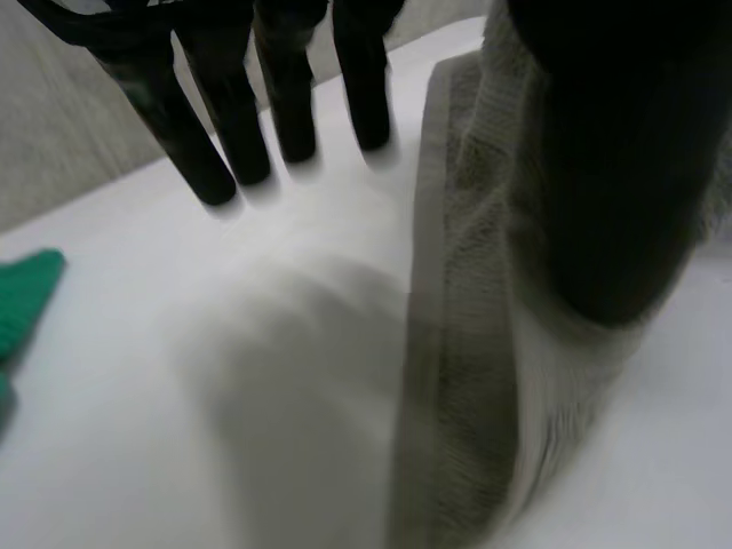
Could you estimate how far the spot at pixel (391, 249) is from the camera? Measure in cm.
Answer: Maybe 30.9 cm.
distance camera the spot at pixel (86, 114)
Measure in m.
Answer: Approximately 0.511 m.
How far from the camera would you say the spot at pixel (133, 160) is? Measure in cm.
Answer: Close to 55.6 cm.
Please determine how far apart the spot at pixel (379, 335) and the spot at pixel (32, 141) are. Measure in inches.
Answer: That's roughly 18.8 in.
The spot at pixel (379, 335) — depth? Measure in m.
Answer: Approximately 0.252 m.
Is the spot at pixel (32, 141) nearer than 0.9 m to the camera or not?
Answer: yes
